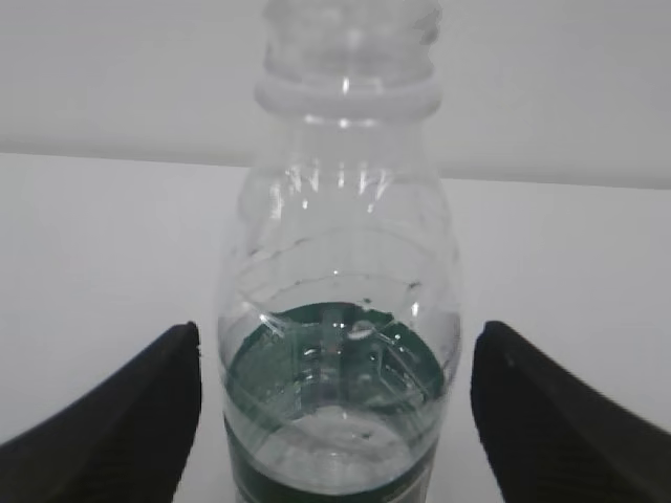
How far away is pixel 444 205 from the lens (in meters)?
0.374

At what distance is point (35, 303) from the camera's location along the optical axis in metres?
0.275

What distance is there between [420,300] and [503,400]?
18.6 centimetres

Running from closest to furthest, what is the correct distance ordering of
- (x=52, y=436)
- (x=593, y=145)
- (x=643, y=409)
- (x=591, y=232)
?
(x=52, y=436)
(x=643, y=409)
(x=591, y=232)
(x=593, y=145)

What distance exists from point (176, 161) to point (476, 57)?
267 millimetres

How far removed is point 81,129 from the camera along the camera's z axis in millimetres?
447

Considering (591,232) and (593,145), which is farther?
(593,145)

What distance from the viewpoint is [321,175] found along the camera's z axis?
416 mm

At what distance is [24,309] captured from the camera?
0.271 metres

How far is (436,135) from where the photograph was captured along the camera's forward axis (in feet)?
1.412

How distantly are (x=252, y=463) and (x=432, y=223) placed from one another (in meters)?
0.255

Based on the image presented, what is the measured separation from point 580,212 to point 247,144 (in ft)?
0.883

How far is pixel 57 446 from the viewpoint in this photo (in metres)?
0.070

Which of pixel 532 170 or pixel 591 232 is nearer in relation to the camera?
pixel 591 232

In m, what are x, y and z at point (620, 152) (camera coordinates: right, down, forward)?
(0.234, -0.067, 0.430)

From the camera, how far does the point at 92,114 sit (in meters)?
0.438

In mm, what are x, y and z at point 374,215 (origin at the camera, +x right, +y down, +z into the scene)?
(26, -12, 361)
